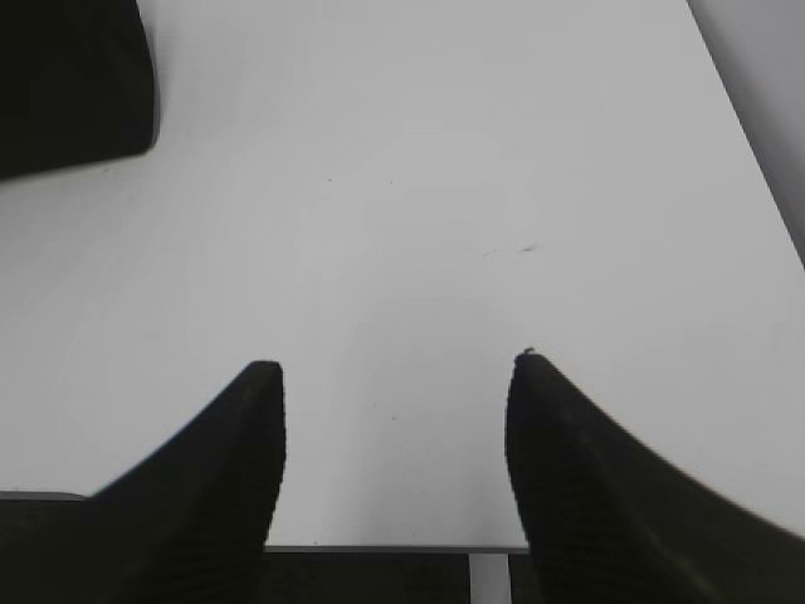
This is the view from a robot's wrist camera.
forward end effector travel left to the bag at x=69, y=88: 0.301 meters
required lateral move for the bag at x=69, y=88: Left
